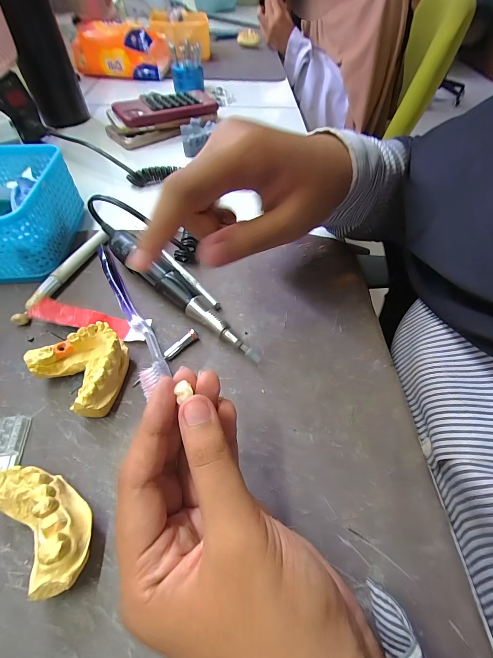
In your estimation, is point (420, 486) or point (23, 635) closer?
point (23, 635)

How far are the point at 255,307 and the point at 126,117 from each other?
0.362 metres

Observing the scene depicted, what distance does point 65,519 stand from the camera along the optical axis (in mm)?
146

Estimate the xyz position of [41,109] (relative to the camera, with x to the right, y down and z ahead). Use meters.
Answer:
(-0.305, -0.327, 0.434)

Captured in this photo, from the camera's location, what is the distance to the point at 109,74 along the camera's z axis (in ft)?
1.890

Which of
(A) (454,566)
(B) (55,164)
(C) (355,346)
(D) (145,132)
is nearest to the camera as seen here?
(A) (454,566)

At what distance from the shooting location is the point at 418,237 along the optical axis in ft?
0.699

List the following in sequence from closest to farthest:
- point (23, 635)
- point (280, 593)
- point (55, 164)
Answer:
point (280, 593), point (23, 635), point (55, 164)

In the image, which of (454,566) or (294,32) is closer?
(454,566)

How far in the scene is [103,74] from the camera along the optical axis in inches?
22.72

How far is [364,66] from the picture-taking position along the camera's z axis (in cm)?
71.5

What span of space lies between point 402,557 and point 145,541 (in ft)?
0.453

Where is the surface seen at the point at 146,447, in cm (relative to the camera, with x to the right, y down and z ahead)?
(-4.1, 4.8, 11.8)

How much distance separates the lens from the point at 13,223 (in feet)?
0.731

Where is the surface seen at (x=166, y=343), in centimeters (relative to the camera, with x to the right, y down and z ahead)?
(-6.3, 1.2, 23.1)

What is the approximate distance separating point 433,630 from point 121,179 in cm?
48.0

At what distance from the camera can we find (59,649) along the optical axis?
0.133 metres

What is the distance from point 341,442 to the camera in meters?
0.191

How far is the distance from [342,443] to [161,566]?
12.7 centimetres

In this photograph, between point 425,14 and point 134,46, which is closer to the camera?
point 134,46

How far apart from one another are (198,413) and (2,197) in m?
0.301

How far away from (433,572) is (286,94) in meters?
0.852

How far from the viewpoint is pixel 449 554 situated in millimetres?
159
